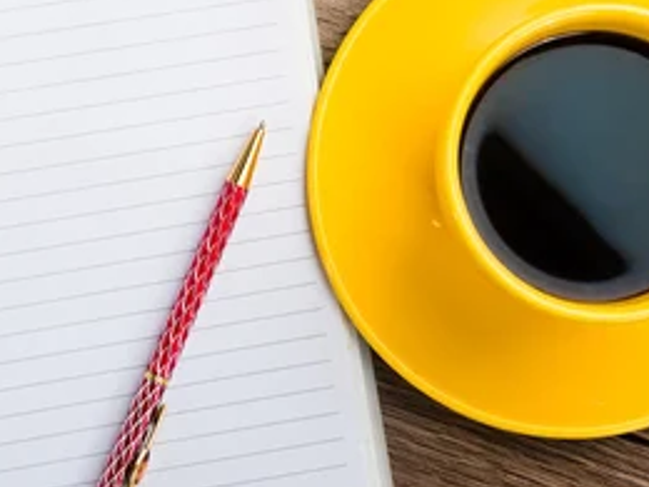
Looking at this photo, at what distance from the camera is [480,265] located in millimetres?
449

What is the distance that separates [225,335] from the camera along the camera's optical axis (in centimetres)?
54

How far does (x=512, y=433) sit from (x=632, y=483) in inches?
2.3

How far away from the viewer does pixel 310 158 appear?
0.53m

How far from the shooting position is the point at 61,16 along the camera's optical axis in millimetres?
524

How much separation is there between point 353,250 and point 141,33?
0.42ft

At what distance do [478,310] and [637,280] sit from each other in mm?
66

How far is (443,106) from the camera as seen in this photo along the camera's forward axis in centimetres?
51

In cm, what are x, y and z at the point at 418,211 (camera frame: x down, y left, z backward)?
(-1, -4, -52)

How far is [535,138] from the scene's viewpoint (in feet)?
1.63

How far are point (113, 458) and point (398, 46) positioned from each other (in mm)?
210

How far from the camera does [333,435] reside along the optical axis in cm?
55

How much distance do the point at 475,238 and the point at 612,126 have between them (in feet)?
0.28

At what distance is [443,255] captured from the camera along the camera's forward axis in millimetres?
520

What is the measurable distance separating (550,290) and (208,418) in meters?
0.16

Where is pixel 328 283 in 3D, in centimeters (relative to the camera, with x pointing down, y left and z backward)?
(2, 0, -54)

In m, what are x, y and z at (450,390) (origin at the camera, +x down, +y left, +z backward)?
(0.06, -0.05, -0.53)

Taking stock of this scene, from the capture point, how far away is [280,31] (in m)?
0.53
